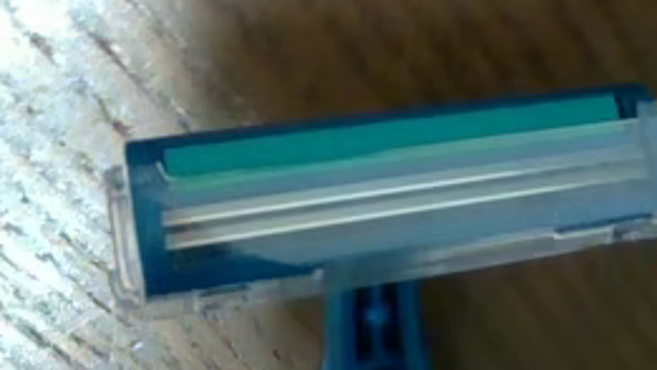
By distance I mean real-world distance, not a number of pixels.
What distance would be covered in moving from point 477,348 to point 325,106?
3.2 centimetres

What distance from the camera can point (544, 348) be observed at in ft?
0.282

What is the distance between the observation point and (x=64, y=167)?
0.248 ft

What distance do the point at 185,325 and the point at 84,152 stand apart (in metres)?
0.021

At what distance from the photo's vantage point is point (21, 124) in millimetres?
74

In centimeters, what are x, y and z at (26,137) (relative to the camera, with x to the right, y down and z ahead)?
(-2.7, -0.4, 7.4)

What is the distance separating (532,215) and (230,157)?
2.3 centimetres

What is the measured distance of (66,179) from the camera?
7.6cm

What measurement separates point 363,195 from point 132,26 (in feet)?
0.084

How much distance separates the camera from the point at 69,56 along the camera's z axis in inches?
2.79

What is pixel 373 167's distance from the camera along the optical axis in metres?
0.060

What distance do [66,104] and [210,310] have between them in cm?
2.5

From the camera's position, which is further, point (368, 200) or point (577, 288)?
point (577, 288)

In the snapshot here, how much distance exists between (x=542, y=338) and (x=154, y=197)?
46 millimetres

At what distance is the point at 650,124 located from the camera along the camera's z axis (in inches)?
2.42

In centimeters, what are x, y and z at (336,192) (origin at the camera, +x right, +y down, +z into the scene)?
(0.1, 0.1, 5.9)

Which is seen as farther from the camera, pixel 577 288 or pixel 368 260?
pixel 577 288

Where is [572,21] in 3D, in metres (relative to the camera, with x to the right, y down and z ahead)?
(0.021, -0.014, 0.070)

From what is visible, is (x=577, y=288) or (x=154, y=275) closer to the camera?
(x=154, y=275)

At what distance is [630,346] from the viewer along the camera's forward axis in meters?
0.086

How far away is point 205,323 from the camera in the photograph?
0.275 feet
